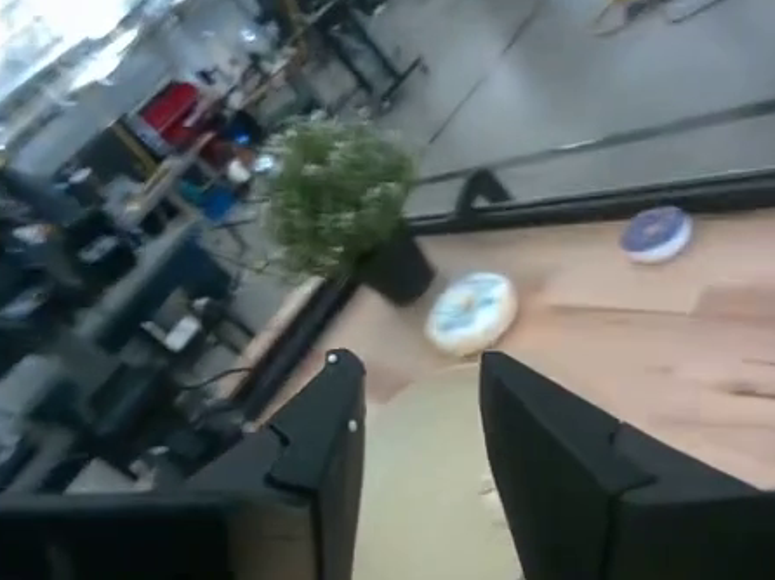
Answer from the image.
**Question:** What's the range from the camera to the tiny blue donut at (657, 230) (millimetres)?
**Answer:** 421 millimetres, roughly.

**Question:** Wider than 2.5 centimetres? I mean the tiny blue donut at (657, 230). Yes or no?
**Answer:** Yes.

